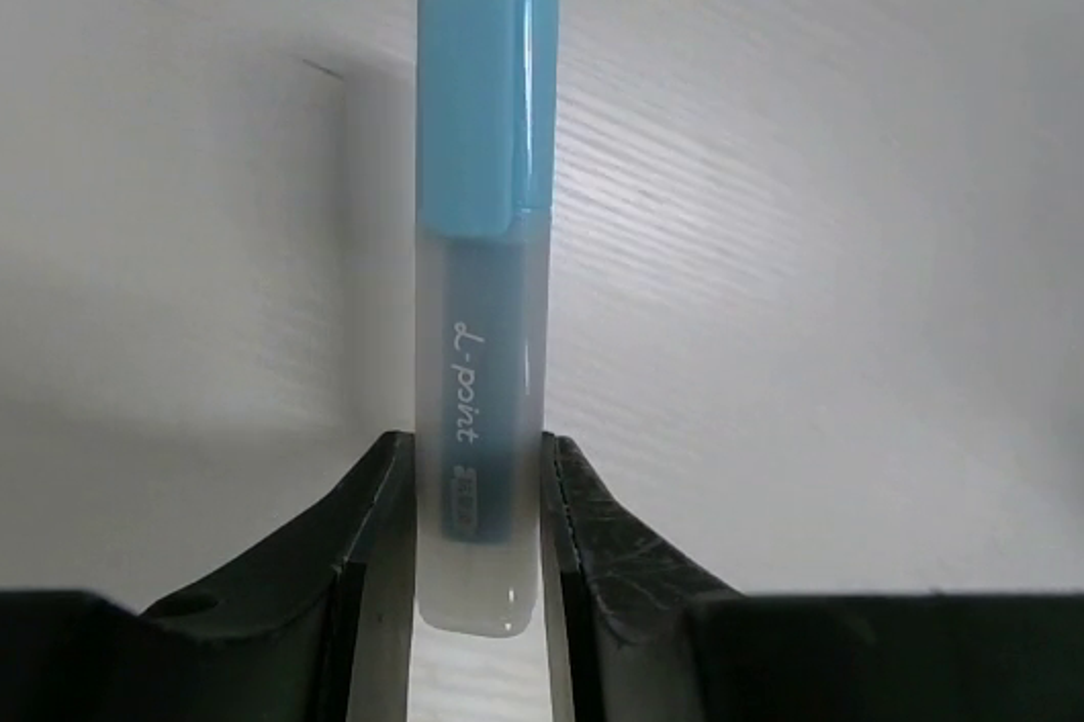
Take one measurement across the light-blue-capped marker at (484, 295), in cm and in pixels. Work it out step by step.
True size ~ 2.2 cm
Endpoints: (418, 295), (547, 295)
Size in pixels = 547 - 418 = 129 px
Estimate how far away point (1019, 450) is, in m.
0.238
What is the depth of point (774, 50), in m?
0.199
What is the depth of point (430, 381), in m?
0.138
